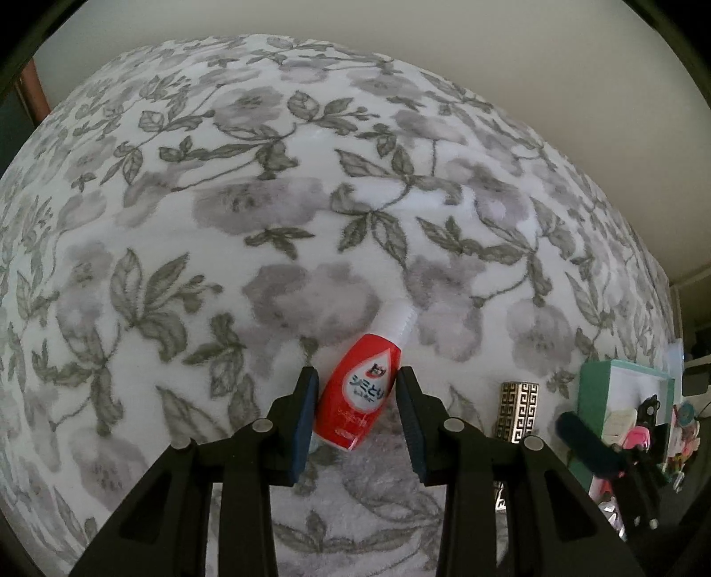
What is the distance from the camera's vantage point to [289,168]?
15.8 centimetres

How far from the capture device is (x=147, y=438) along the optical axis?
0.100 m

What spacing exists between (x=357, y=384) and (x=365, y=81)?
0.890 feet

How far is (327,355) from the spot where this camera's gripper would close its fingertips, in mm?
17

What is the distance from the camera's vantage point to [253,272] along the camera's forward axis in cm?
13.4

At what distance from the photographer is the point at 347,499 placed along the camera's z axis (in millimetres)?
113

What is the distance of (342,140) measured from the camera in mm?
172

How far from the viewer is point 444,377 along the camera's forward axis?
139 millimetres

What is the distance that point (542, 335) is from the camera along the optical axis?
15.9 centimetres

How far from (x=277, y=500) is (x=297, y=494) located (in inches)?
0.45

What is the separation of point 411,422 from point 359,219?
11.3 centimetres

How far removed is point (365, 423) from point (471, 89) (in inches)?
15.31

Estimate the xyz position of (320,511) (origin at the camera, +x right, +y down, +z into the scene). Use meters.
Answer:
(-0.017, 0.105, 0.108)

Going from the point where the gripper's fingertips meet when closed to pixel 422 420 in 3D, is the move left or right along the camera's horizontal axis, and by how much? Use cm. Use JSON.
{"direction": "right", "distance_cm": 2.3}

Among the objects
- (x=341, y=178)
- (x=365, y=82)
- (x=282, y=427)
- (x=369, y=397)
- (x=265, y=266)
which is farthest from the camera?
(x=365, y=82)

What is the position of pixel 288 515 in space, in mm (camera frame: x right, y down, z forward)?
(-33, 106, 105)

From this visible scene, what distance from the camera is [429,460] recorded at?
0.227 ft

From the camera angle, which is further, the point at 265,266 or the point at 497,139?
the point at 497,139

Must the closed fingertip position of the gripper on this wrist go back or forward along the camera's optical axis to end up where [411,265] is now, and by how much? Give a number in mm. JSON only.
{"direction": "forward", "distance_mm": 22}

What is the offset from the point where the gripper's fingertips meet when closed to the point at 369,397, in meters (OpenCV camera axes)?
(0.007, 0.004, -0.020)

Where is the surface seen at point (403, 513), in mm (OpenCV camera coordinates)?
(27, 113, 114)

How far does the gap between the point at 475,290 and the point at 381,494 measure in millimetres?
129

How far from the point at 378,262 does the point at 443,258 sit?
4.2 centimetres

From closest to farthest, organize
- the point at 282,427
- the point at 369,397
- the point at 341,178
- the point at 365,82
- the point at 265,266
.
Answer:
the point at 282,427
the point at 369,397
the point at 265,266
the point at 341,178
the point at 365,82

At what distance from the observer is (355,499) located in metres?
0.114

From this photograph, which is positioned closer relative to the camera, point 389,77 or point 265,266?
point 265,266

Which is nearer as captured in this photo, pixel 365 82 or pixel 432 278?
pixel 432 278
